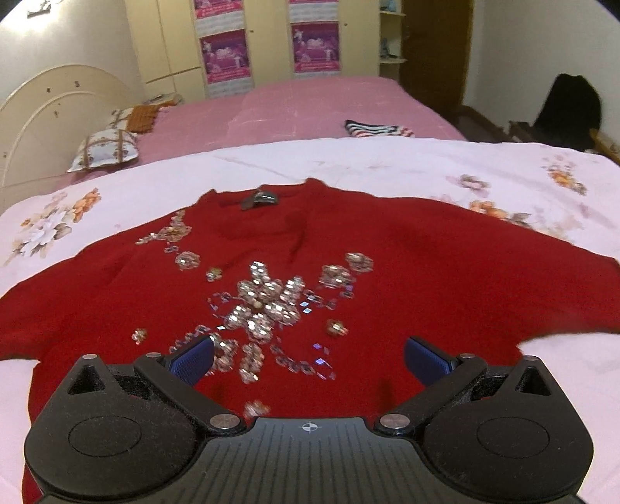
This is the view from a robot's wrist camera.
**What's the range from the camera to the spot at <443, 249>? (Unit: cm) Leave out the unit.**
24.9

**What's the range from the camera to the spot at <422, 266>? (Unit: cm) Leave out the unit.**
23.8

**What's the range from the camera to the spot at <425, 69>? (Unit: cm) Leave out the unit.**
236.5

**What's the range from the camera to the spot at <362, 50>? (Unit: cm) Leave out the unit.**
190.7

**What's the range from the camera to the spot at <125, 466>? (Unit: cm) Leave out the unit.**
3.9

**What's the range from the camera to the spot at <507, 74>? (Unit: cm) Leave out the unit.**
186.7

